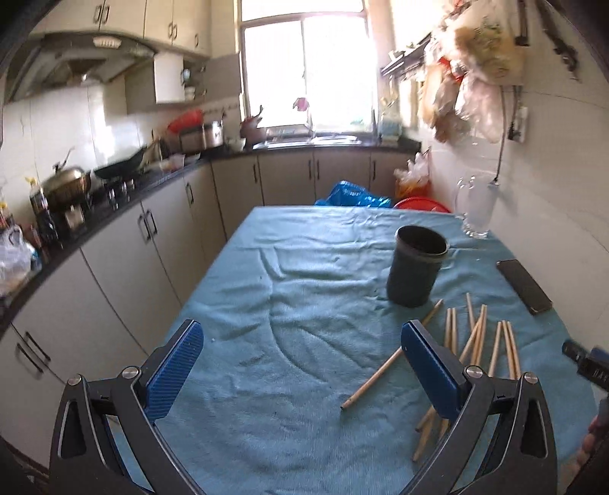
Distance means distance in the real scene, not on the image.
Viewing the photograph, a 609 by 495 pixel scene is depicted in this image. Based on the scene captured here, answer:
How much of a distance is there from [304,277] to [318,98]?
6.269 ft

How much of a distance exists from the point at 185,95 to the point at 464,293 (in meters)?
2.123

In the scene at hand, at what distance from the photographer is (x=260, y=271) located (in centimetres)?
41.9

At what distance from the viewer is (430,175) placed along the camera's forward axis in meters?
1.187

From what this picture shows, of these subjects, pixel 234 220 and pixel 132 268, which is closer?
pixel 132 268

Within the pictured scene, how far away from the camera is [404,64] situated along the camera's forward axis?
100.4 centimetres

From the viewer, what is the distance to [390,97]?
4.703ft

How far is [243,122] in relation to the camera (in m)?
1.611

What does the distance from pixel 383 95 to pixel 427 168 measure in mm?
822

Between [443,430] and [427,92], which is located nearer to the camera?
[443,430]

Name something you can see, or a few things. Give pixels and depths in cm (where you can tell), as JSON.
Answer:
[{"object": "glass pitcher", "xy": [478, 207]}, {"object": "dark phone", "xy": [523, 285]}, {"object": "dark round holder cup", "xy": [415, 266], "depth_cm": 28.5}, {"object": "blue cloth-covered table", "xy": [286, 305], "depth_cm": 34.4}]

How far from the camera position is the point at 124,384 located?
5.3 centimetres

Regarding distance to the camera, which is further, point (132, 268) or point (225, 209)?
point (225, 209)

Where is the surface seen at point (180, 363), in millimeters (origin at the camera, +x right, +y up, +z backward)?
(-53, -48, -84)

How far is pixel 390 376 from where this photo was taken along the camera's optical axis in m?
0.234

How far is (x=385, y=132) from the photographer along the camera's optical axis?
1.612 m

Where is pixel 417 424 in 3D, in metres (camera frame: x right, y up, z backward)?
(0.121, -0.180, -0.175)

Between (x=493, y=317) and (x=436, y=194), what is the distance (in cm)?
104.3
